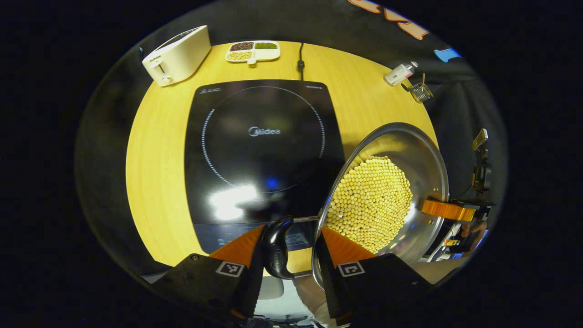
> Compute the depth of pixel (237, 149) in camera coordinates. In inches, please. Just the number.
6.1
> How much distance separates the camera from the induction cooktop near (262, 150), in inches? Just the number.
6.3
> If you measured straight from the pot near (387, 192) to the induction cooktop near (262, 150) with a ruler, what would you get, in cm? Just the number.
18.8
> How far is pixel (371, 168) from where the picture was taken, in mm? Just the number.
179
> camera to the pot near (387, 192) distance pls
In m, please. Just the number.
0.181
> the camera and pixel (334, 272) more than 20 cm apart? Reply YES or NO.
NO
